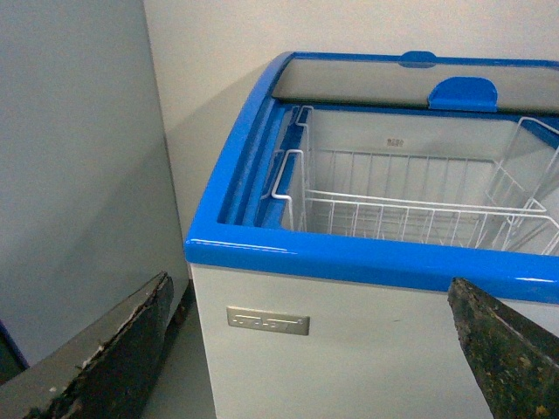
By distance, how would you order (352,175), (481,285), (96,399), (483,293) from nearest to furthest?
1. (96,399)
2. (483,293)
3. (481,285)
4. (352,175)

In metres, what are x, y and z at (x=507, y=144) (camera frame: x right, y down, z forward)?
(0.462, -0.141, 0.698)

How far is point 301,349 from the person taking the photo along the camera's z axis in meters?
0.322

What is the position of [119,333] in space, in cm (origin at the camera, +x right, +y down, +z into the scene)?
(-3.3, 2.5, 7.2)

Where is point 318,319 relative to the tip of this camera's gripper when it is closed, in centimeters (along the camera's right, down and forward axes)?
(2.5, 6.8, 19.5)

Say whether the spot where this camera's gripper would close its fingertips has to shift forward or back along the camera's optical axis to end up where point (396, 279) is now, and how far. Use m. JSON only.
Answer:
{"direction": "forward", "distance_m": 0.155}

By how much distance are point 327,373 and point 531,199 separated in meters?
0.506

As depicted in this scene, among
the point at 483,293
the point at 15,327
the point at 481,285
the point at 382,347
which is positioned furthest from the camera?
the point at 15,327

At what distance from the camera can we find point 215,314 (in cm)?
31.5

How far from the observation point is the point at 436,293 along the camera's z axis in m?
0.263

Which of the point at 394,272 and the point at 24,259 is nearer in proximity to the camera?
the point at 394,272

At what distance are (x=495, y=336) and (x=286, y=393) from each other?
1.064 feet

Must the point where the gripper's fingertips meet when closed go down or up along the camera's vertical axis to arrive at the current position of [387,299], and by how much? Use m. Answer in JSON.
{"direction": "down", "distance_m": 0.046}

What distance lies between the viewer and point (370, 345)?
304 mm

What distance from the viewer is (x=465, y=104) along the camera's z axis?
440 mm

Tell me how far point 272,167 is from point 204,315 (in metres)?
0.196

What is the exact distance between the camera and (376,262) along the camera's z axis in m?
0.254

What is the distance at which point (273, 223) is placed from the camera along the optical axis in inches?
13.74

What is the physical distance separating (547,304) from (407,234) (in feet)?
1.495

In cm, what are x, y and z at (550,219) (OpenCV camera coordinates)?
(42.0, 0.8, 53.4)

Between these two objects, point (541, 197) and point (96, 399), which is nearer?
point (96, 399)

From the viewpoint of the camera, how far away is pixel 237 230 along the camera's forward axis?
0.282 meters

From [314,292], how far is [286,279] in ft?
0.083

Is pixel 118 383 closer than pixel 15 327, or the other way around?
pixel 118 383

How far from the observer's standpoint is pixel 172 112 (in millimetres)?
866

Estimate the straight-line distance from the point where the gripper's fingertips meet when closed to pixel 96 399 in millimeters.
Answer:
58

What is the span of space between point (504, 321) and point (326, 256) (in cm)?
18.3
